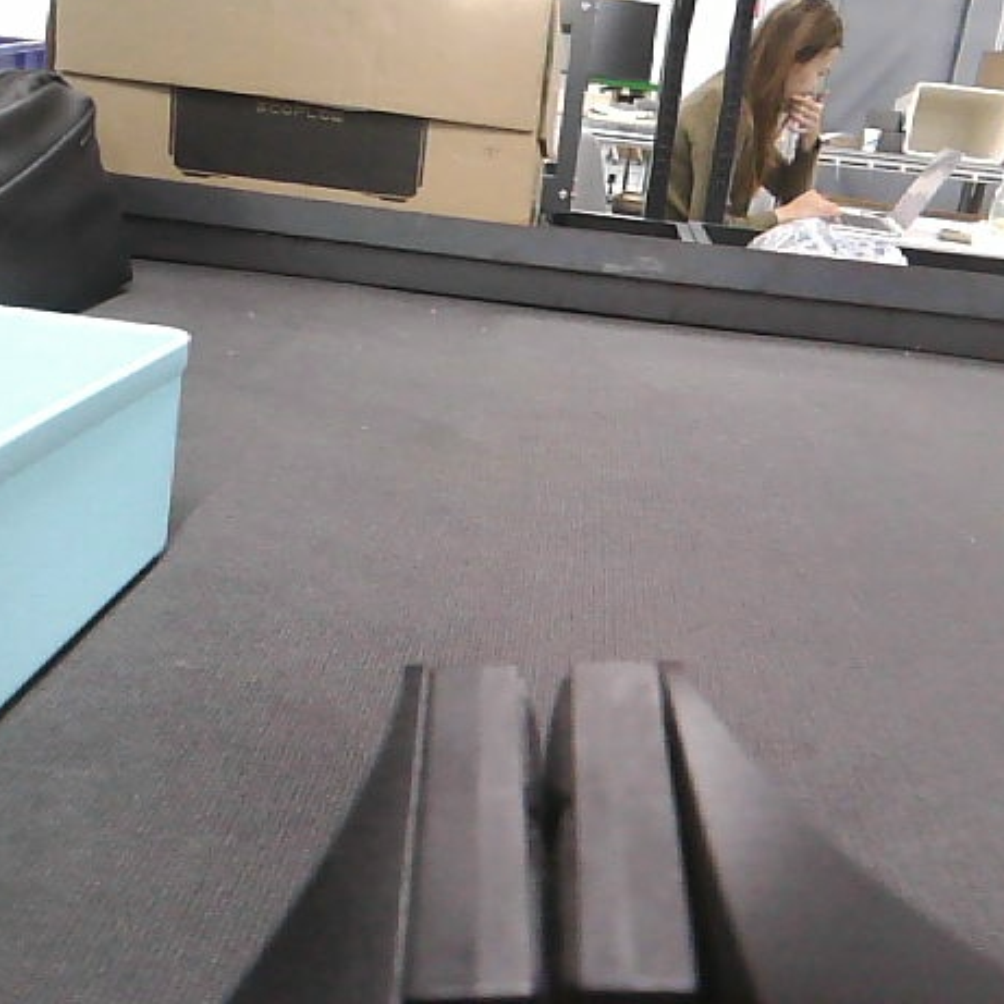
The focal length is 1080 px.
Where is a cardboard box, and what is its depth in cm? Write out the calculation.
Location: (364, 83)
Endpoints: (58, 46), (553, 106)
Span in the image = sqrt((553 - 58)^2 + (106 - 46)^2) = 499 px
True span ≈ 47.7 cm
Distance = focal length * true span / span in the image = 1080 * 47.7 / 499 = 103.2 cm
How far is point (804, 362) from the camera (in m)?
0.97
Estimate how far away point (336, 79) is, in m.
1.04
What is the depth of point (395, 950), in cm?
7.2
